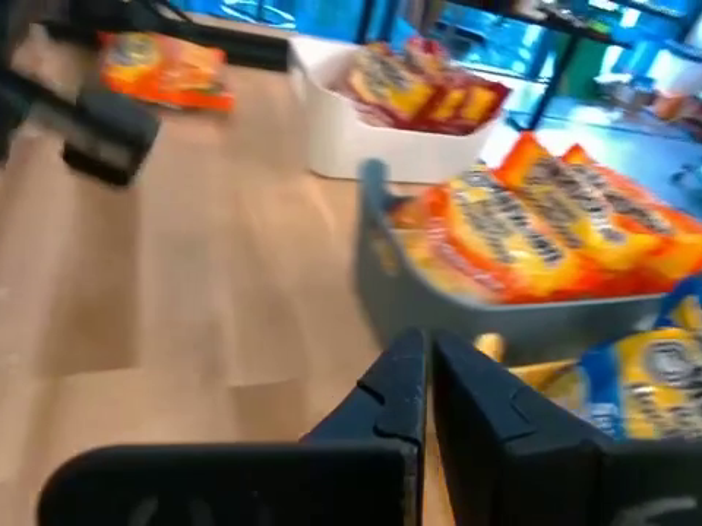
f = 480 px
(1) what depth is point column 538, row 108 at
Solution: Approximately 3.244 m.
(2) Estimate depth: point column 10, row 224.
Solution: Depth: 0.307 m.
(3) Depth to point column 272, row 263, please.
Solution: Point column 272, row 263 sits about 0.335 m away.
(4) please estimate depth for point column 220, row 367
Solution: About 0.261 m from the camera.
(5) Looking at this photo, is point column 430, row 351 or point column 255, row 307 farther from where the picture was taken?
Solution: My answer is point column 255, row 307.
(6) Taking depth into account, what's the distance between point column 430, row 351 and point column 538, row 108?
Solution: Best guess: 3.593 m.
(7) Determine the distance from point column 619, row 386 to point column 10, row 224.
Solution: About 0.359 m.
